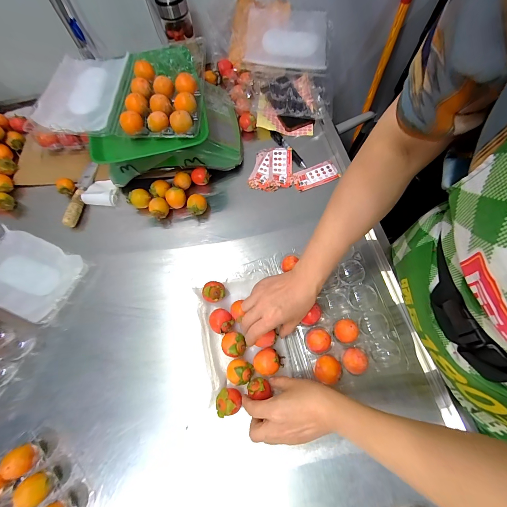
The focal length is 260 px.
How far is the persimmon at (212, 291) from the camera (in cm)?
46.3
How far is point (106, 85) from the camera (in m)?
0.475
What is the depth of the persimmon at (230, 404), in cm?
40.0
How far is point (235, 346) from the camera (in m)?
0.413
